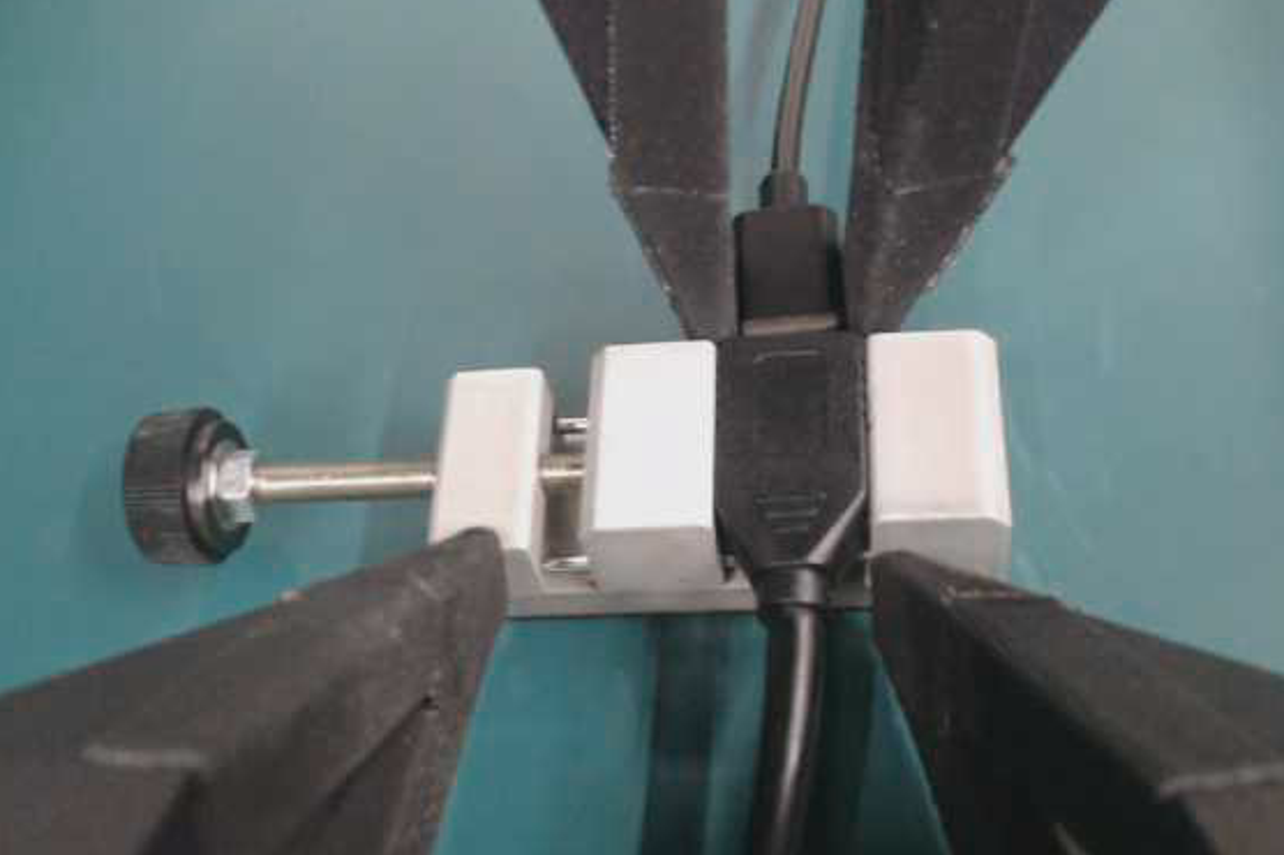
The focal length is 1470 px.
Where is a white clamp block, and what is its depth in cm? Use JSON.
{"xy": [936, 444], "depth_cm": 16.1}
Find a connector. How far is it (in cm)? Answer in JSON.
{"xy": [790, 430], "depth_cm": 16.4}
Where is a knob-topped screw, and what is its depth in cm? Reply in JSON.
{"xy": [183, 486], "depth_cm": 16.8}
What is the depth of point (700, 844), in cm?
16.5
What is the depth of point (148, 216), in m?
0.222
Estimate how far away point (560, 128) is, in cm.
22.1
